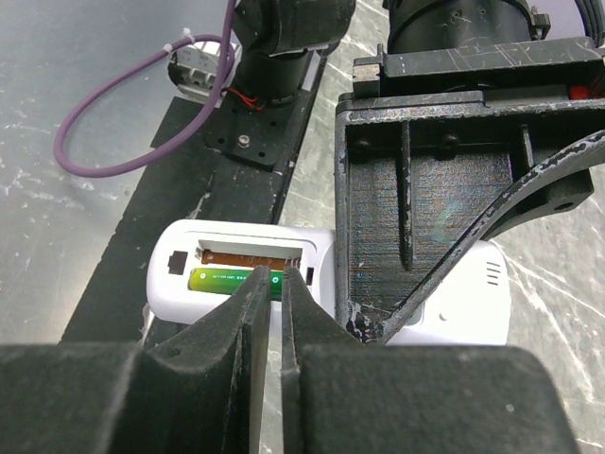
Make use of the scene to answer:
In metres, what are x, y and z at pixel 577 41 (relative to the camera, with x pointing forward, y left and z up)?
(0.135, -0.089, 0.060)

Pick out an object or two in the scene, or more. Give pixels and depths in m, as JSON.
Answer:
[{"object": "green battery", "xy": [224, 280], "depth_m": 0.160}]

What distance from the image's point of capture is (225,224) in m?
0.17

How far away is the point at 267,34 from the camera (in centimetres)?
31.5

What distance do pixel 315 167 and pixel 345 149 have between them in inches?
10.55

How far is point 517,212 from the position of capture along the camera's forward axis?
0.17 metres

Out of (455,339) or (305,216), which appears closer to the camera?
(455,339)

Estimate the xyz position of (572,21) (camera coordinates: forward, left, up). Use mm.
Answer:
(571, -372, 284)

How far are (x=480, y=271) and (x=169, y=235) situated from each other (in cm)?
12.3

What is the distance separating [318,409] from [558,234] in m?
0.49

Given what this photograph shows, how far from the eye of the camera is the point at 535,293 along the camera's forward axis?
0.40 metres

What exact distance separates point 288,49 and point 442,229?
0.24m

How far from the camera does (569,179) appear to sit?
165mm

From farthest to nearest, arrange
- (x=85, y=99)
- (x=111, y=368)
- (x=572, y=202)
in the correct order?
(x=85, y=99)
(x=572, y=202)
(x=111, y=368)

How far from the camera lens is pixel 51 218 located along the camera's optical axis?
0.32 metres

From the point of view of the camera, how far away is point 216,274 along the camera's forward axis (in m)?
0.16

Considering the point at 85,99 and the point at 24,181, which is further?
the point at 85,99

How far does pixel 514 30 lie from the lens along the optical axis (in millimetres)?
157
